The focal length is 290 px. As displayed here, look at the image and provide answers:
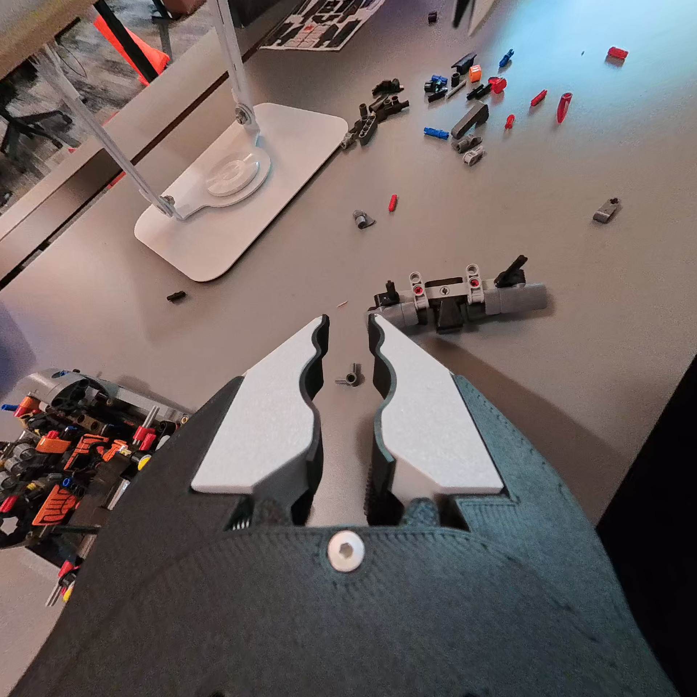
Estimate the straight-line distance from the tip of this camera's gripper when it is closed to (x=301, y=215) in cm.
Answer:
16.6

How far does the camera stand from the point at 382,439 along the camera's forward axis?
0.073 meters

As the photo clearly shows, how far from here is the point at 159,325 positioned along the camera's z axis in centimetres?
26.5

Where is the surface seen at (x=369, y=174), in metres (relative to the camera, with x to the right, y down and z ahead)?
(0.019, -0.159, 0.268)

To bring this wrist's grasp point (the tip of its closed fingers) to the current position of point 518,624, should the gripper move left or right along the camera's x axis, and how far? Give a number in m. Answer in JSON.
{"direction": "right", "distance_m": 0.024}

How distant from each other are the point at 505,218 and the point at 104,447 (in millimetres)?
323

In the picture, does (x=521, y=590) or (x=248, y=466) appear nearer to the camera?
(x=521, y=590)

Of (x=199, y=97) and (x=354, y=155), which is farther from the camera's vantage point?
(x=199, y=97)

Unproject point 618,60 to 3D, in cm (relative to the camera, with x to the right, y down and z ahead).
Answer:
(22.2, -23.7, 24.1)

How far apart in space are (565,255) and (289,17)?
0.556 meters

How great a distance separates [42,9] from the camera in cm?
14.7

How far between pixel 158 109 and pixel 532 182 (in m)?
0.537

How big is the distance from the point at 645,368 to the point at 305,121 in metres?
0.371

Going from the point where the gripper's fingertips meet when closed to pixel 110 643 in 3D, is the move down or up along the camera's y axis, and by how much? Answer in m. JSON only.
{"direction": "down", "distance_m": 0.056}

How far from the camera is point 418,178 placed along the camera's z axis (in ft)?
0.821

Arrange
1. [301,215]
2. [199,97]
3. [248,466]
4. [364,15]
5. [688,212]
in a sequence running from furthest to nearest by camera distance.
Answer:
1. [199,97]
2. [364,15]
3. [301,215]
4. [688,212]
5. [248,466]

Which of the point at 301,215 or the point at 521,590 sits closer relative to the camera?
the point at 521,590

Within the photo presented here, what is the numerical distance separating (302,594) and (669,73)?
0.393m

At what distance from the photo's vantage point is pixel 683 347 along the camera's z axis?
0.154 m

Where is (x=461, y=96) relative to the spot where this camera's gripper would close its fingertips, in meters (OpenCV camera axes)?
(0.106, -0.221, 0.124)

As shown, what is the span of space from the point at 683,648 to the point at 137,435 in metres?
0.290

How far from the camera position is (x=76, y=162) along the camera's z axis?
1.471 feet

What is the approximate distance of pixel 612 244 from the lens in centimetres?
18.5

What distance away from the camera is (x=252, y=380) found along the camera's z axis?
93 mm

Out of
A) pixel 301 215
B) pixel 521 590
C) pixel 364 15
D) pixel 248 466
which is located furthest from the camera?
pixel 364 15

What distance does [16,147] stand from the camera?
259.8 centimetres

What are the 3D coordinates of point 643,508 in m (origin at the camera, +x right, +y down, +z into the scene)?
(0.136, 0.074, 0.135)
